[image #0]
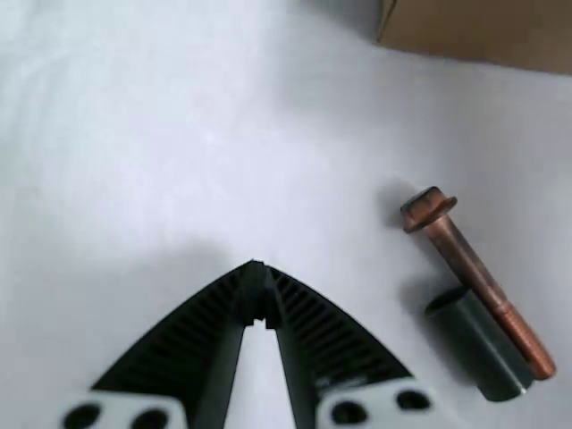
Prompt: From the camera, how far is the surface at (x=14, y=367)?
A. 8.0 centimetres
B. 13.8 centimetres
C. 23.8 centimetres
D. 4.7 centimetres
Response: B.

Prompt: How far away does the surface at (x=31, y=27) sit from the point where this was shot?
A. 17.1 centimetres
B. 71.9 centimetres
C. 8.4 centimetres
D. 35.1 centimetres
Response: A.

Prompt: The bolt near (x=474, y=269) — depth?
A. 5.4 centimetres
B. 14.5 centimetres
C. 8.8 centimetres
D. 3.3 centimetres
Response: B.

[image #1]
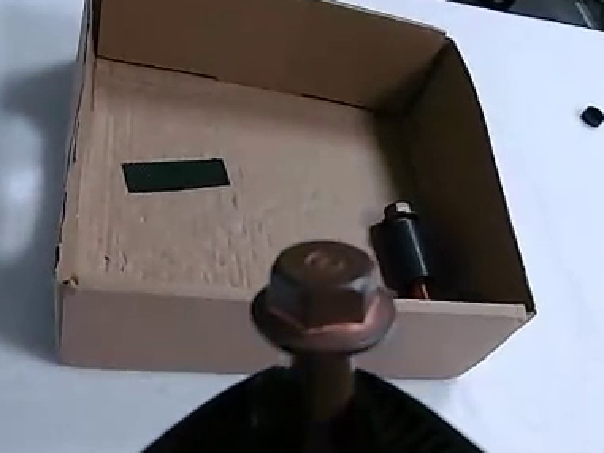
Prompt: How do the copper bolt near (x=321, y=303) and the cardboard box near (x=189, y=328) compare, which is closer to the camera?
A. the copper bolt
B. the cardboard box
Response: A.

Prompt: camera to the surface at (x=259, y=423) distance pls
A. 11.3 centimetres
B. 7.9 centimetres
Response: A.

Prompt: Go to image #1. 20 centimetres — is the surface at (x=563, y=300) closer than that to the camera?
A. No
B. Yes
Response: A.

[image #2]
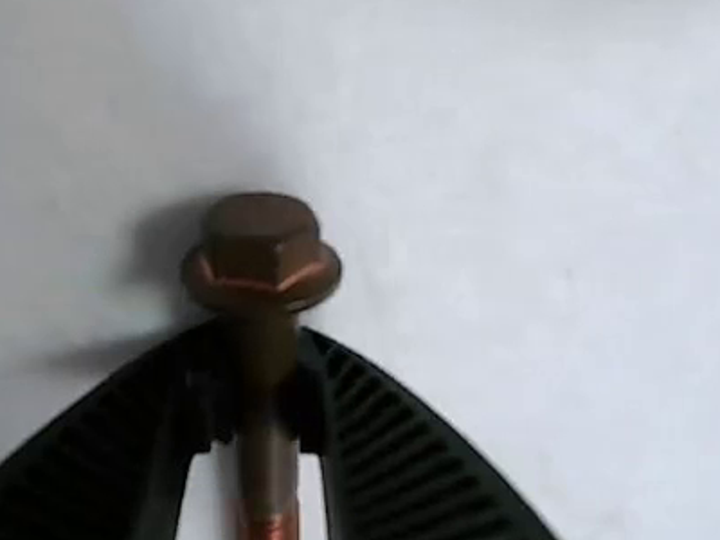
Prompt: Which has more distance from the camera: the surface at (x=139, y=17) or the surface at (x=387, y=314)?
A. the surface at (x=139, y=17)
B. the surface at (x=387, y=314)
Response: B.

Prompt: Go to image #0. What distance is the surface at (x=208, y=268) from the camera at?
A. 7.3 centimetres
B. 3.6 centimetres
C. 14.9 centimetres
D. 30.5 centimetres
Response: C.

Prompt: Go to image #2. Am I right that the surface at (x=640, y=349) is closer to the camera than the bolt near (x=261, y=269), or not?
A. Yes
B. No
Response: B.

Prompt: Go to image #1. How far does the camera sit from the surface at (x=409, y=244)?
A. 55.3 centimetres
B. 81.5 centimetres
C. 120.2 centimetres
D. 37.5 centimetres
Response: D.

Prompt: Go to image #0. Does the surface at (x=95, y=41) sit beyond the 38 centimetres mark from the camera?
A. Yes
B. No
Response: B.

